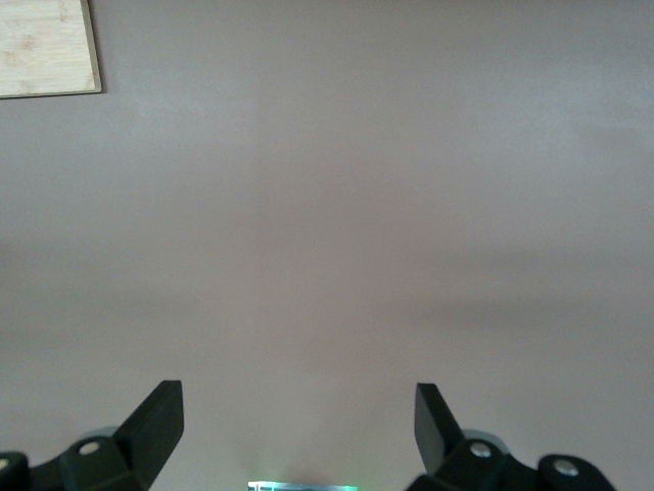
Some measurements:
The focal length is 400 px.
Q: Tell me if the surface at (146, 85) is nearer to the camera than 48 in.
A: yes
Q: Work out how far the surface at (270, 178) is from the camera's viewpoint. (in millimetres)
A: Close to 579 mm.
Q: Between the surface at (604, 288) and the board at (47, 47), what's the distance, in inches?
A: About 34.6 in, straight-line.
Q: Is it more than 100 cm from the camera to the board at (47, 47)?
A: no
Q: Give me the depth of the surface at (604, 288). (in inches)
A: Maybe 23.7 in.
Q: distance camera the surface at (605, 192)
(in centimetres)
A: About 57.0 cm.
